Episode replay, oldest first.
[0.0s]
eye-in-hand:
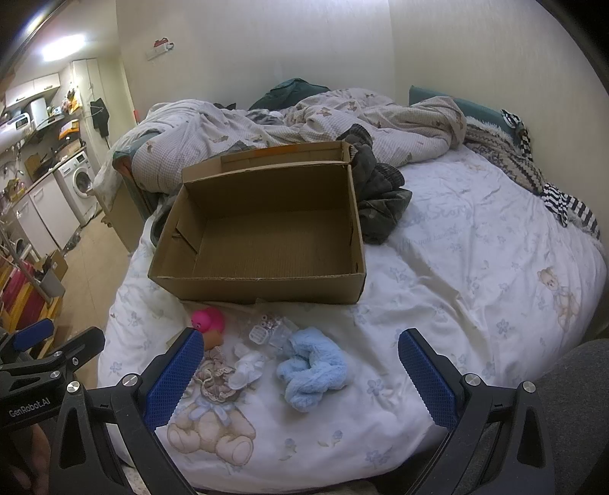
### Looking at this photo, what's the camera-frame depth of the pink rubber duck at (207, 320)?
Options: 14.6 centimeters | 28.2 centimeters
28.2 centimeters

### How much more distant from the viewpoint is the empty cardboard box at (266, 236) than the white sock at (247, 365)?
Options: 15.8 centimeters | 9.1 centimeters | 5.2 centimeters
15.8 centimeters

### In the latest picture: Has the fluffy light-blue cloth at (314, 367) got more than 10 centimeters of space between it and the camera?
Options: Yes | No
Yes

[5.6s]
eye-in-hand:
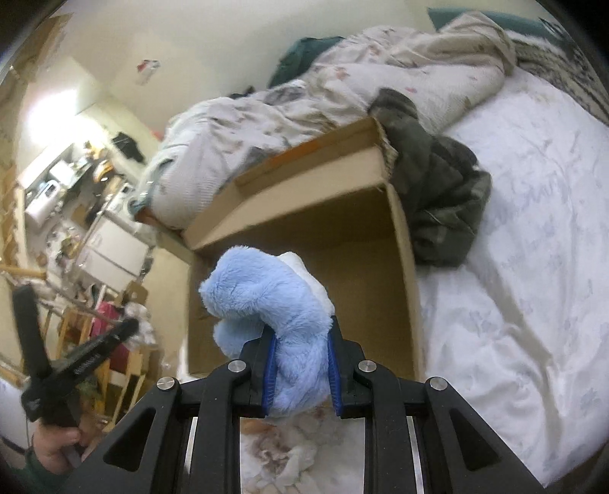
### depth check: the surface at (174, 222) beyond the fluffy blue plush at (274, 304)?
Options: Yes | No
Yes

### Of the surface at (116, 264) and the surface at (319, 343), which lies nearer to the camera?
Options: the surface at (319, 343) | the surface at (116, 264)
the surface at (319, 343)

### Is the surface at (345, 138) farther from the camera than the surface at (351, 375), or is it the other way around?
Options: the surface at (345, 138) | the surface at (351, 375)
the surface at (345, 138)

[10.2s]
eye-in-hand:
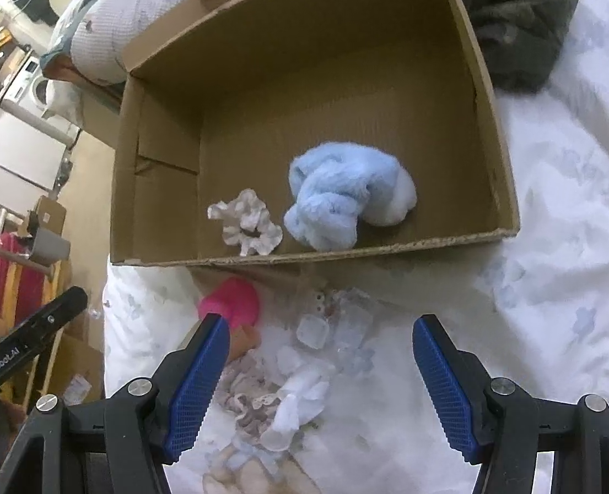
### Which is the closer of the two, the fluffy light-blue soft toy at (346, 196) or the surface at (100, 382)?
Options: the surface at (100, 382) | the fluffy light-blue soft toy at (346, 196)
the fluffy light-blue soft toy at (346, 196)

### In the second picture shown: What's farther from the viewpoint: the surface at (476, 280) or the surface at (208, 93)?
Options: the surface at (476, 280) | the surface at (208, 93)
the surface at (208, 93)

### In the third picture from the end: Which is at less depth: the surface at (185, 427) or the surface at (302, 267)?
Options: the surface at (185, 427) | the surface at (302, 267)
the surface at (185, 427)

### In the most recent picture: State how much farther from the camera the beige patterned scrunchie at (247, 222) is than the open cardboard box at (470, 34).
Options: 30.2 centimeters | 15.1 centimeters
15.1 centimeters

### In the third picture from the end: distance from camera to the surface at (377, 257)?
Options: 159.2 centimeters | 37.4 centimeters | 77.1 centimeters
37.4 centimeters

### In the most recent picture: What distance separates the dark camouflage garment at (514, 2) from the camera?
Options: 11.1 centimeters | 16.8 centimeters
16.8 centimeters

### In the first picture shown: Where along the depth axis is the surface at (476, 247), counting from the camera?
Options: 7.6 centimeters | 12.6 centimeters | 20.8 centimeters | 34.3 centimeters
34.3 centimeters

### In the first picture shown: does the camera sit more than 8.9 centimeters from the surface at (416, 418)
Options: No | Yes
Yes

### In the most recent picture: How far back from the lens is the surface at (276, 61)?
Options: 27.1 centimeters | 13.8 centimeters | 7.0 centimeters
27.1 centimeters

